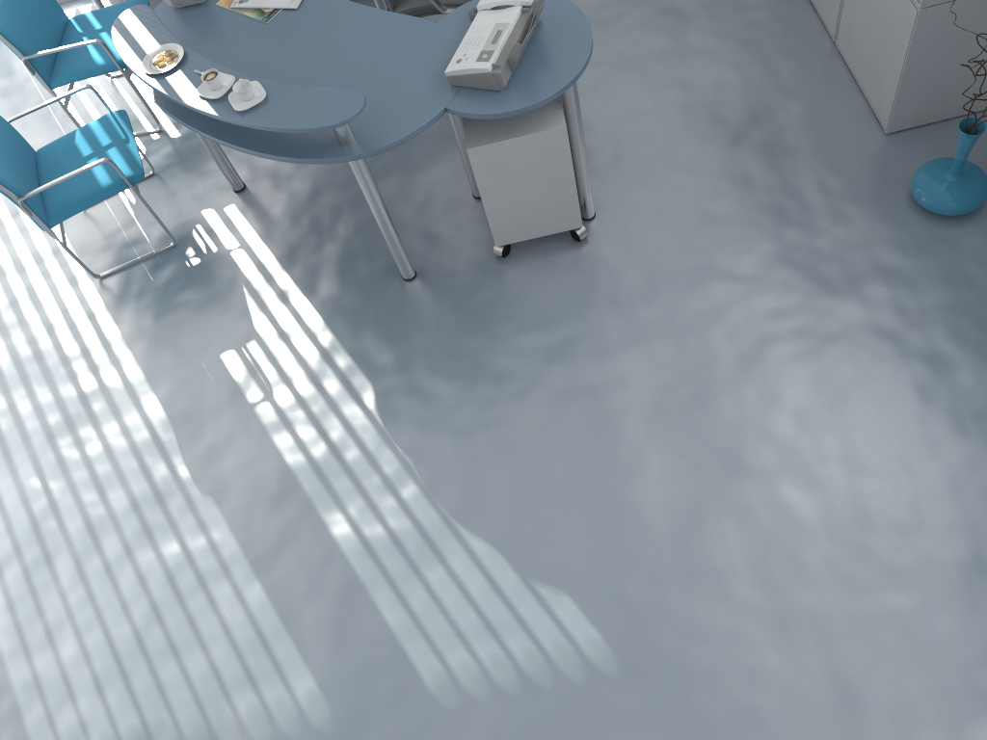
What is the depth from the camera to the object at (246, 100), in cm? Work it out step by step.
Edges: (227, 96), (266, 96)
Actual span across the view: about 12.6 cm
Apparent span = 266 - 227 = 39 px
Focal length: about 850 px
Depth = focal length * actual span / apparent span = 850 * 12.6 / 39 = 274.6 cm
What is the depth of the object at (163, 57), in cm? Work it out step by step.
Edges: (145, 71), (183, 47)
Actual span across the view: about 15.8 cm
Apparent span = sqrt((183 - 145)^2 + (71 - 47)^2) = 45 px
Depth = focal length * actual span / apparent span = 850 * 15.8 / 45 = 298.4 cm
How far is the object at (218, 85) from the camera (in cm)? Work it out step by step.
Edges: (197, 87), (231, 87)
Actual span across the view: about 11.4 cm
Apparent span = 231 - 197 = 34 px
Depth = focal length * actual span / apparent span = 850 * 11.4 / 34 = 285.0 cm
